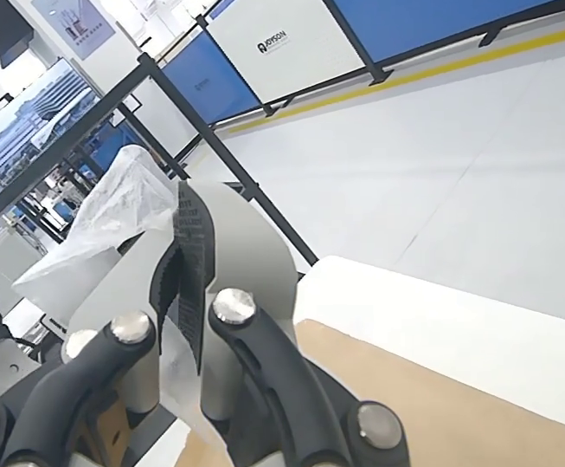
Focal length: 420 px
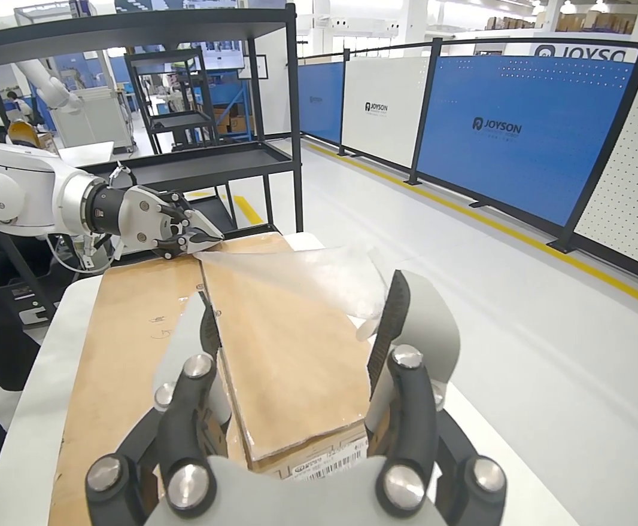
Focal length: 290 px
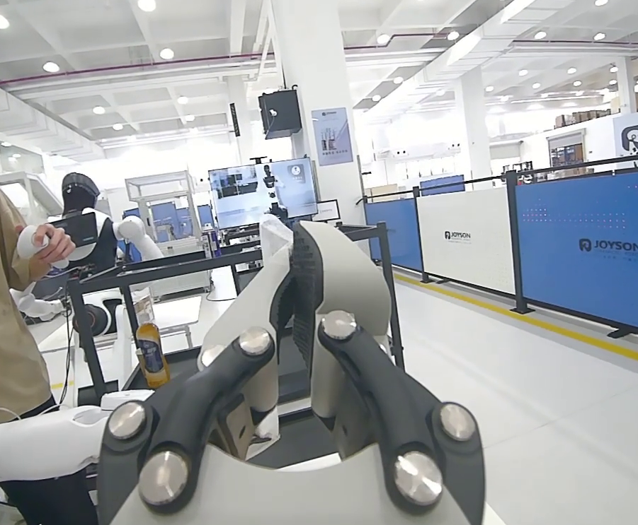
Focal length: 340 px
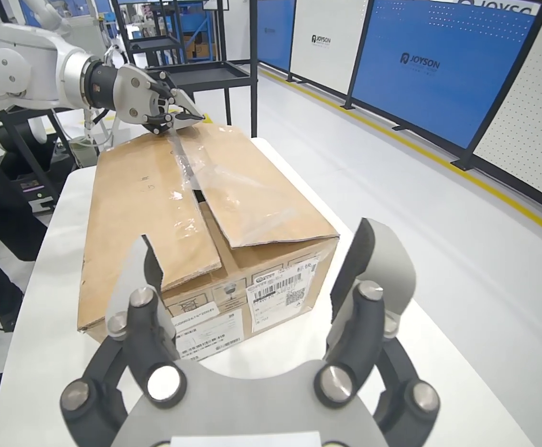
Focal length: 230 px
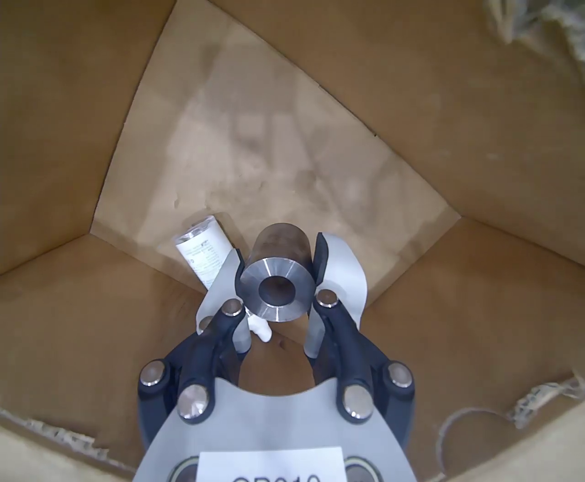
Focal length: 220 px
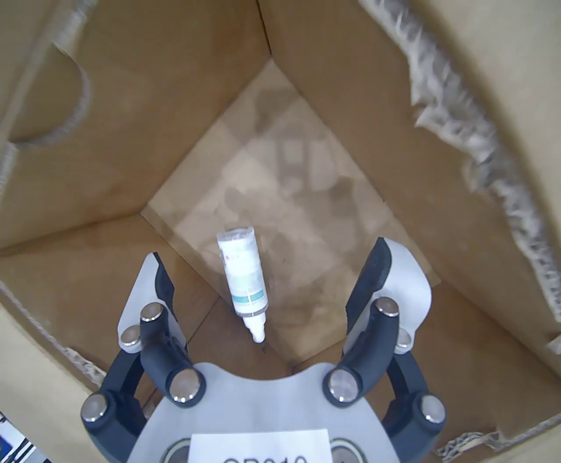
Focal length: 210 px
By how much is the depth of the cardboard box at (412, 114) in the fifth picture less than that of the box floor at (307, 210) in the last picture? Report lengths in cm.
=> 11
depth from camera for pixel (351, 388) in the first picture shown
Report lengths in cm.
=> 38
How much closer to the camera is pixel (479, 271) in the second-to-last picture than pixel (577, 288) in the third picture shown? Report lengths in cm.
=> 221
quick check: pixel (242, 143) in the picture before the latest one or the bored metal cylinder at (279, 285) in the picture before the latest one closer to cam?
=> bored metal cylinder at (279, 285) in the picture before the latest one
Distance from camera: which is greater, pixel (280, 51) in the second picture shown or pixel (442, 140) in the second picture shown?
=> pixel (280, 51) in the second picture shown
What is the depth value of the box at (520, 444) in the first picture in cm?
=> 29
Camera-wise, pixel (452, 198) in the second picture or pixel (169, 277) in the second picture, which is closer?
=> pixel (169, 277) in the second picture
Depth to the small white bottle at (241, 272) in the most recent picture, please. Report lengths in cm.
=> 21
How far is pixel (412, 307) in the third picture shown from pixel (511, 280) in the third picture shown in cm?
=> 85
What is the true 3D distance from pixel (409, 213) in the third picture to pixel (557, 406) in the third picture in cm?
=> 247
